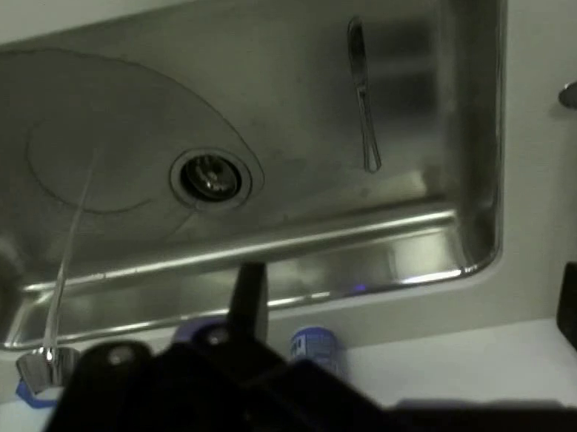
- Locate a sink with one point.
= (484, 138)
- Locate a knife and estimate the distance from the camera (inches).
= (361, 92), 26.0 inches
- How much distance separates the camera from the point at (312, 230), in inches? Just the number.
= 31.0
- Between the point at (411, 107) and the point at (221, 72), what's the distance, in inches? Just the number.
= 9.3
